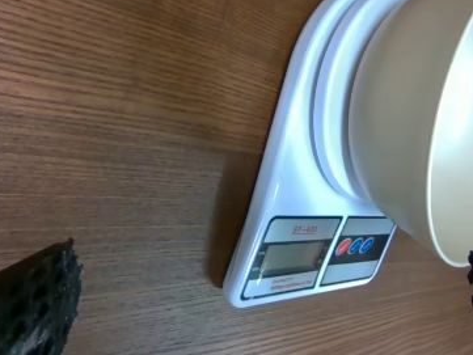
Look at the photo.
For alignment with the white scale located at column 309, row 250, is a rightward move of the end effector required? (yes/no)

Yes

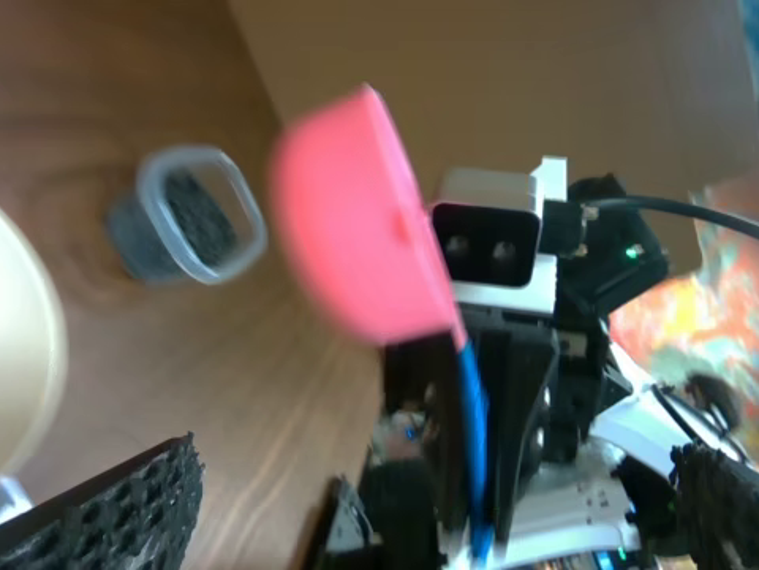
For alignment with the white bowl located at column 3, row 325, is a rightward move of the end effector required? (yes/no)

No

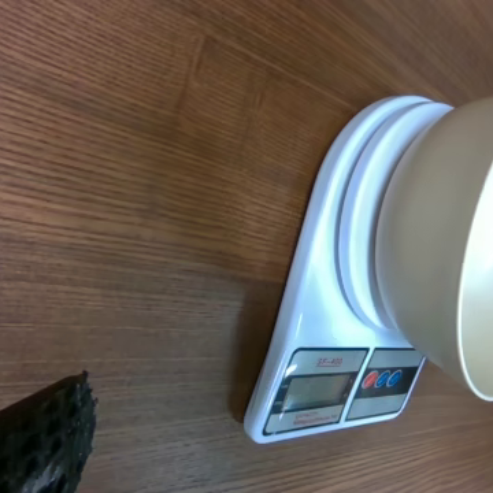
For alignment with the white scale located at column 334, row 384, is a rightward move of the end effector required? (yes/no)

Yes

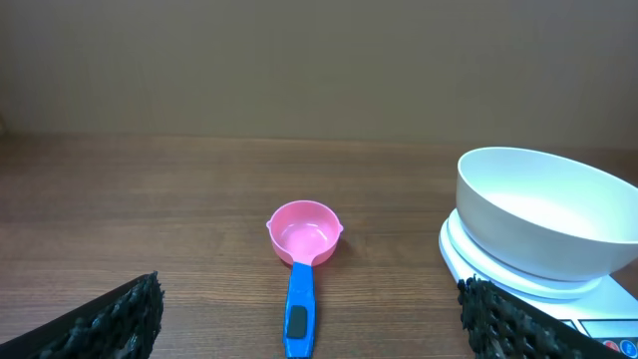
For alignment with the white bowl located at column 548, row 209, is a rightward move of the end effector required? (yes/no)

Yes

